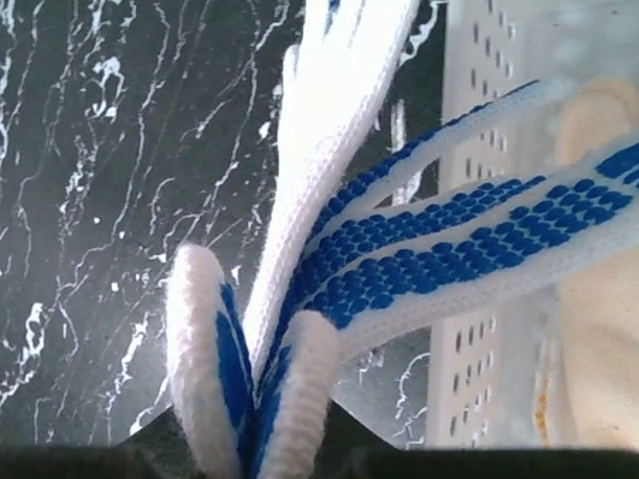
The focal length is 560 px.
Find out if the spot at x=47, y=376 is farther than 20 cm from the camera
A. No B. Yes

B

I want to know how far the spot at x=601, y=78 is from the spot at x=47, y=376.
A. 40.0 cm B. 86.0 cm

A

Find the depth of the spot at x=64, y=57.
A. 23.3 cm B. 65.5 cm C. 39.1 cm

C

Ranking the spot at x=328, y=363 and the spot at x=179, y=70 by distance from the camera, which comes out farther?
A. the spot at x=179, y=70 B. the spot at x=328, y=363

A

